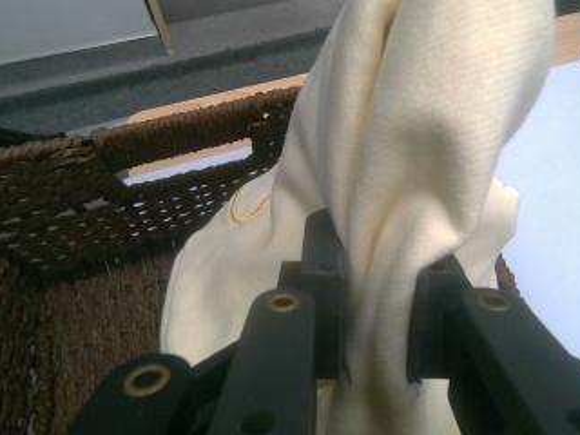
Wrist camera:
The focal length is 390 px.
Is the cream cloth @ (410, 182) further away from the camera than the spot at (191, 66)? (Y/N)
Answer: N
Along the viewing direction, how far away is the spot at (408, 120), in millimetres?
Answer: 72 millimetres
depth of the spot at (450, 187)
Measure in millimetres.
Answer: 74 millimetres
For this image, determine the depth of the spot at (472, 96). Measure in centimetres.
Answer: 6.7 centimetres
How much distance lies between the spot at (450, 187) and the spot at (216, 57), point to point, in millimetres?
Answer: 1413 millimetres
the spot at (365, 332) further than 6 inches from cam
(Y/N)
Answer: N
